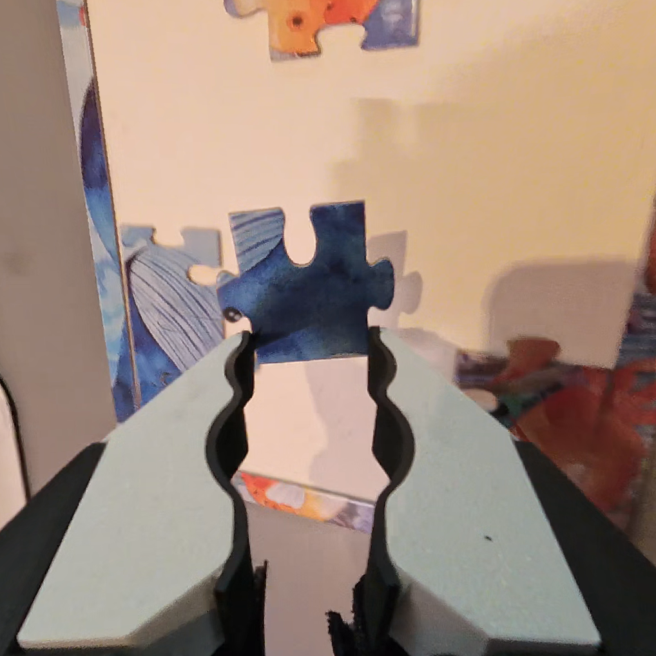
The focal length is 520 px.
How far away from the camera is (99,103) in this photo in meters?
0.205

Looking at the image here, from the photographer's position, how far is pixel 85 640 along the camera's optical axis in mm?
57

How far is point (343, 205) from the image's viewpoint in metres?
0.130

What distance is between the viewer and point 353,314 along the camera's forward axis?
147 millimetres

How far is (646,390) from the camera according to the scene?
6.29 inches

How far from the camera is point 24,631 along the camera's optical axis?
0.190 ft

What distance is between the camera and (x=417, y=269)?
177 millimetres

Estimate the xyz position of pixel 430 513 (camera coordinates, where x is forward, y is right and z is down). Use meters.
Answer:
(0.076, 0.016, 0.029)

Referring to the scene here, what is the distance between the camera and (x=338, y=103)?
17.4cm

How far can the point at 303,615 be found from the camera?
232 millimetres
